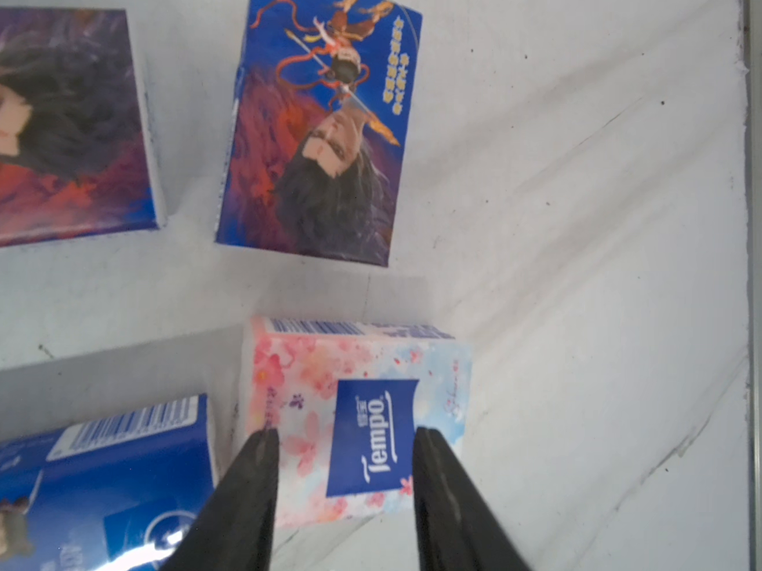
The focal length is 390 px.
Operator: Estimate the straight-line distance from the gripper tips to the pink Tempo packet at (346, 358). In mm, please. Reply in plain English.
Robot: The fingertips are 24 millimetres from the pink Tempo packet at (346, 358).
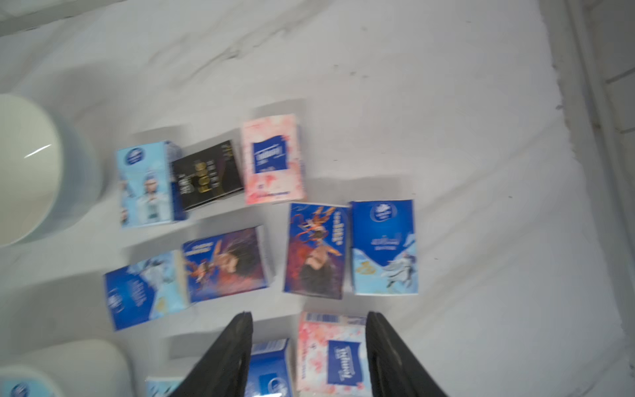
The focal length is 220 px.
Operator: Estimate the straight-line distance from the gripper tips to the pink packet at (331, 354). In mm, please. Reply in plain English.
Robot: The fingertips are 116 millimetres from the pink packet at (331, 354).
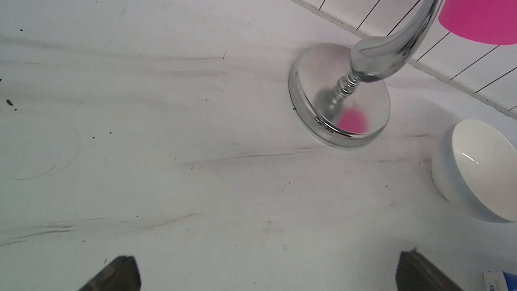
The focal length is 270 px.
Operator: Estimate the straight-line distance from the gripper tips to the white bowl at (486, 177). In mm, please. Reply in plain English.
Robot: The fingertips are 416 millimetres from the white bowl.
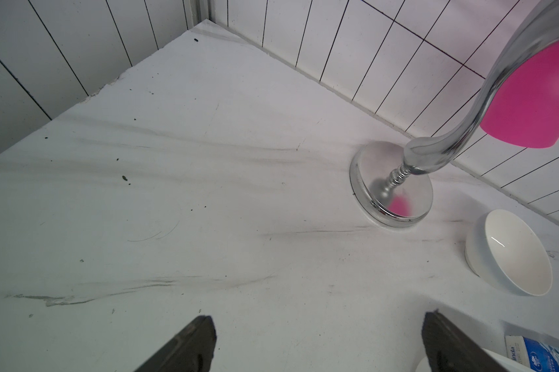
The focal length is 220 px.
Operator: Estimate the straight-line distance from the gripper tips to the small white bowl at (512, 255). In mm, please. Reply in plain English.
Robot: The fingertips are 424 millimetres from the small white bowl.
